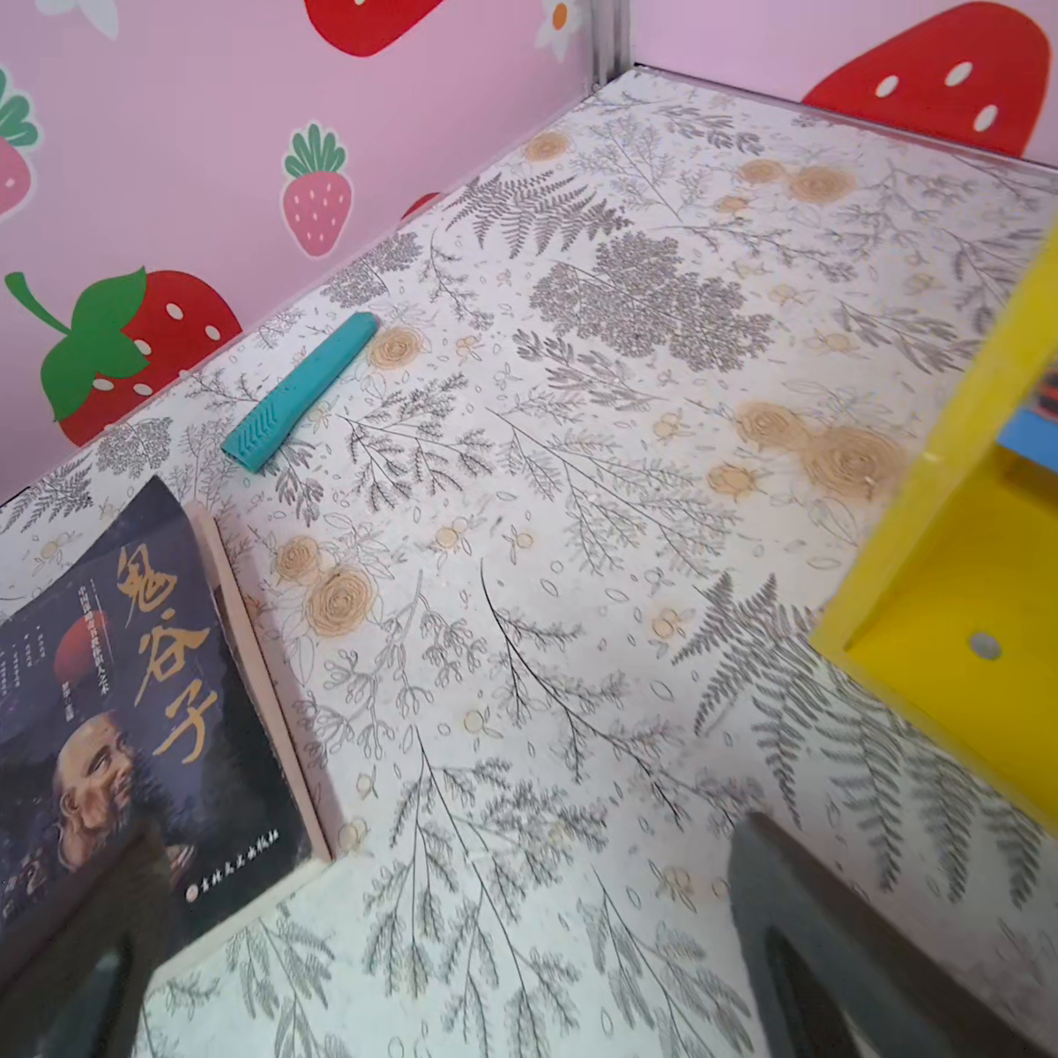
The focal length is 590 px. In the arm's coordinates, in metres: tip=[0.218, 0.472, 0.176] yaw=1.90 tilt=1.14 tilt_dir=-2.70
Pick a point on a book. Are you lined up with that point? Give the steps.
Book: pixel (131, 711)
Going straight down, the gripper lands at: (542, 938)
Gap right in the picture ≈ -0.188 m
Gap up in the picture ≈ 0.090 m
Picture right, in the arm's axes = (cos(yaw), sin(yaw)) = (cos(1.90), sin(1.90)) = (-0.323, 0.946)
Picture up, in the arm's axes = (-sin(yaw), cos(yaw)) = (-0.946, -0.323)
Move = gap right × picture right + gap up × picture up = -0.188 × (-0.323, 0.946) + 0.090 × (-0.946, -0.323) = (-0.024, -0.207) m
New position = tip + move = (0.218, 0.472) + (-0.024, -0.207) = (0.194, 0.265) m
Distance to move = √((-0.024)² + (-0.207)²) = 0.208 m
Lined up (within 0.02 m)? 0.208 ≥ 0.02, so no
